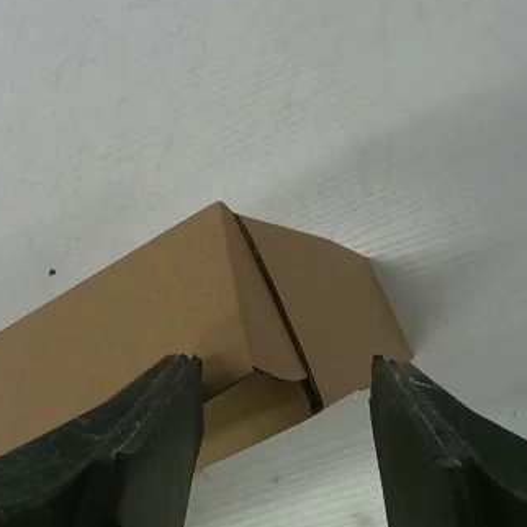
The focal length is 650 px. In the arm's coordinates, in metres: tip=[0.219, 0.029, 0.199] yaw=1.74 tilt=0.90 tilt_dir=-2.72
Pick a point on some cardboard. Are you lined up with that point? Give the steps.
Cardboard: at (285, 315)
Going straight down, the gripper lands at: (397, 281)
Gap right in the image ≈ -0.008 m
Gap up in the image ≈ -0.001 m
Image right, in the arm's axes = (cos(yaw), sin(yaw)) = (cos(1.74), sin(1.74)) = (-0.168, 0.986)
Image up, in the arm's axes = (-sin(yaw), cos(yaw)) = (-0.986, -0.168)
Move = gap right × image right + gap up × image up = -0.008 × (-0.168, 0.986) + (-0.001) × (-0.986, -0.168) = (0.002, -0.008) m
New position = tip + move = (0.219, 0.029) + (0.002, -0.008) = (0.221, 0.021) m
Distance to move = √(0.002² + (-0.008)²) = 0.008 m
Lined up (within 0.02 m)? 0.008 < 0.02, so yes
